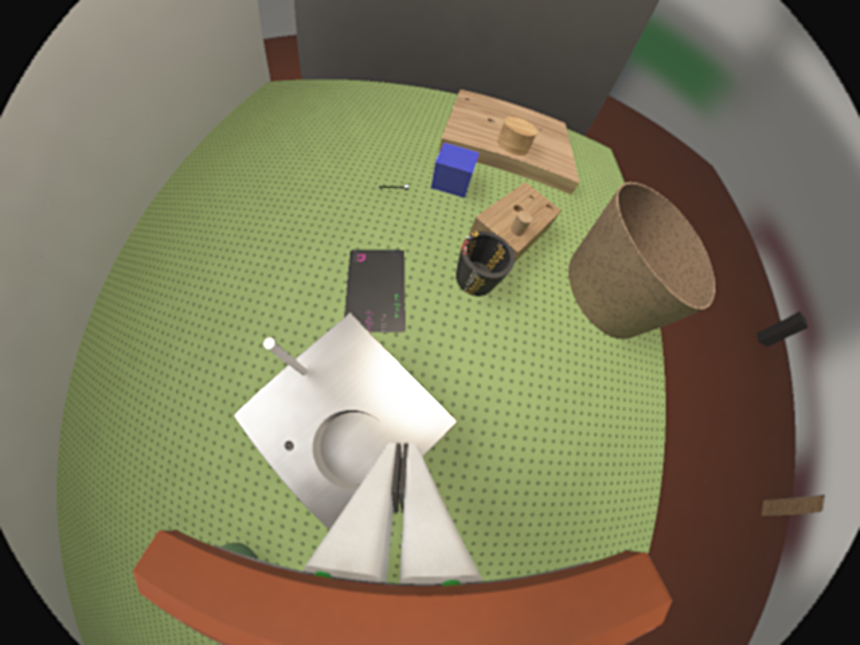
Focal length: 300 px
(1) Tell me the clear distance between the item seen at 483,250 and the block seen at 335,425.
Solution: 101 mm
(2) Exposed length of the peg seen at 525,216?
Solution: 21 mm
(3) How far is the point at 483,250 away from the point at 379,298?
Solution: 106 mm
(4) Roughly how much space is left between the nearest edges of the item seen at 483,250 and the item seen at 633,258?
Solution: 82 mm
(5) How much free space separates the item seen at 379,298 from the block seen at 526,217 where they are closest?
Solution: 68 mm
